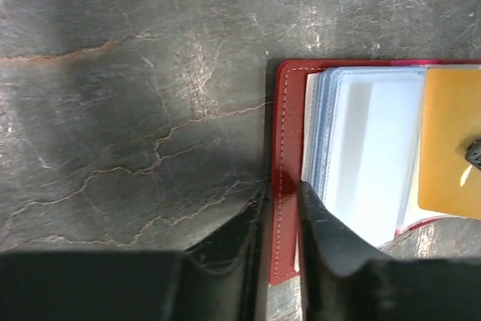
<question>distance left right from fingers to the gold card? Reply in plain English.</question>
<answer>Should be 9.3 cm right.</answer>
<question>what sideways move puts the gripper in line with the red card holder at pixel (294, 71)? Reply in plain English.</question>
<answer>It's 0.4 cm right.</answer>
<question>Does the TCP fall short of the gold card after 6 cm along its heading? True or false?</question>
<answer>False.</answer>
<question>if the hand moves 1.4 cm straight ahead, does it still fall short of the red card holder
True or false?</question>
<answer>True.</answer>
